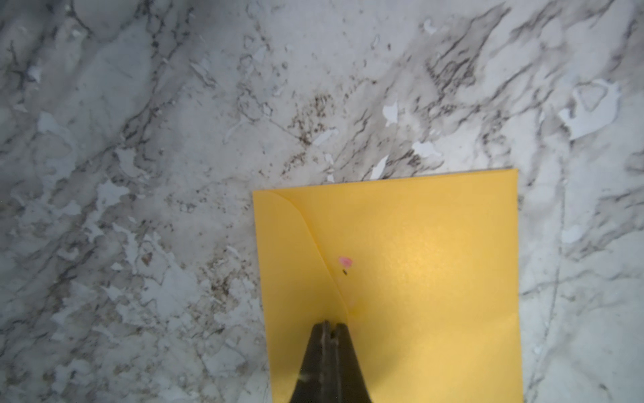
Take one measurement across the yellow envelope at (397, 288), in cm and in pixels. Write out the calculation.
True size ≈ 10.1 cm
Edge pixels: (262, 292), (518, 286)
Apparent size = sqrt((518 - 262)^2 + (292 - 286)^2) = 256 px
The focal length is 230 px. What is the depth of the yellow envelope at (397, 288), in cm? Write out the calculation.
Distance from the camera = focal length * true size / apparent size = 230 * 10.1 / 256 = 9.1 cm
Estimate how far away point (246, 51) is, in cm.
8.4
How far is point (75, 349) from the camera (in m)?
0.095
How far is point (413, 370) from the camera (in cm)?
8.9
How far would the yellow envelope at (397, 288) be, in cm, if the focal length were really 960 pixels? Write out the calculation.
Distance from the camera = focal length * true size / apparent size = 960 * 10.1 / 256 = 37.9 cm
